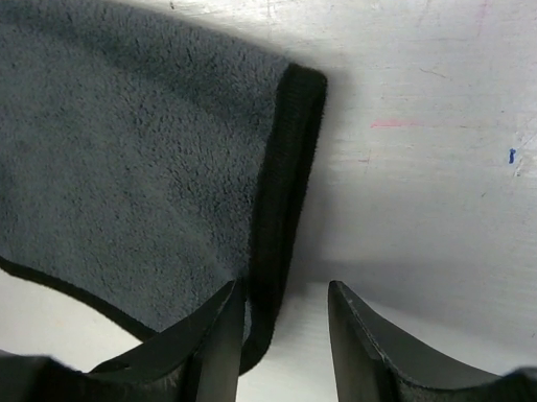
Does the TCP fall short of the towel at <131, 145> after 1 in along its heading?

Yep.

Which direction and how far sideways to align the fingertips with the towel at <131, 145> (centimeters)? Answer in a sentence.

The TCP must translate sideways to align with the towel at <131, 145>, by 5.8 cm to the left.

